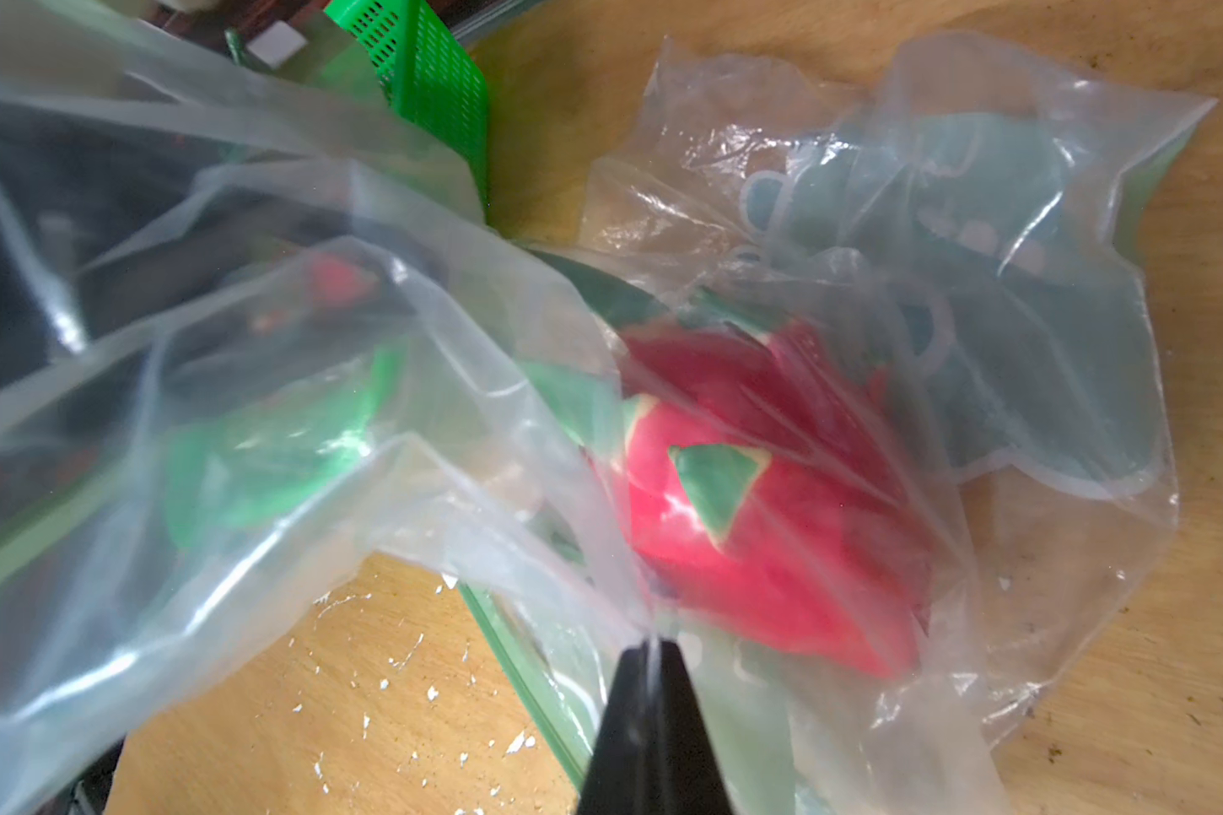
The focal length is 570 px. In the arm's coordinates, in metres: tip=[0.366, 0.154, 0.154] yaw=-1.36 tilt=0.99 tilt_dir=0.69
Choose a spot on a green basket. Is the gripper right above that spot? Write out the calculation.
Green basket: pixel (434, 85)
Spot straight below the gripper: (868, 632)
Error right in the picture ≈ -0.220 m
Error up in the picture ≈ 0.307 m
Picture right, in the arm's axes = (cos(yaw), sin(yaw)) = (cos(-1.36), sin(-1.36)) = (0.209, -0.978)
Picture up, in the arm's axes = (-sin(yaw), cos(yaw)) = (0.978, 0.209)
Move = error right * picture right + error up * picture up = -0.220 * (0.209, -0.978) + 0.307 * (0.978, 0.209) = (0.254, 0.279) m
Goal = tip + move = (0.366, 0.154) + (0.254, 0.279) = (0.620, 0.433) m
Distance to move = sqrt(0.254^2 + 0.279^2) = 0.377 m
Lined up (within 0.02 m)? 0.377 >= 0.02, so no
